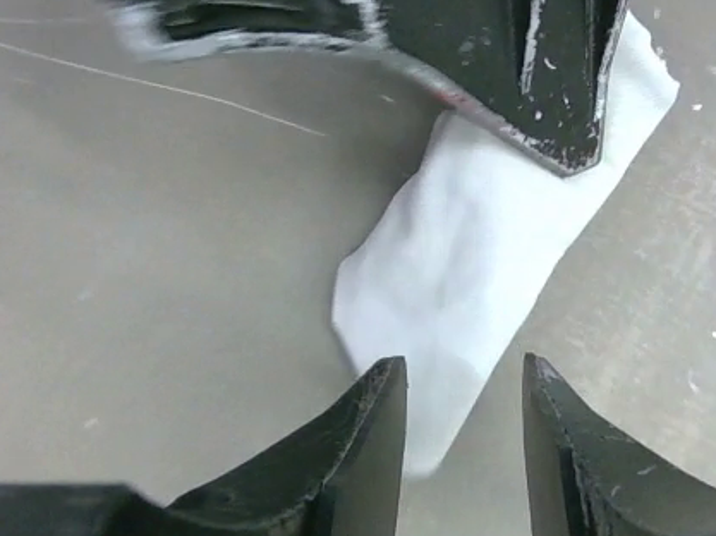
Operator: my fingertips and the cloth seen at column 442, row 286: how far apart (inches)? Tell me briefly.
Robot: 1.5 in in a straight line.
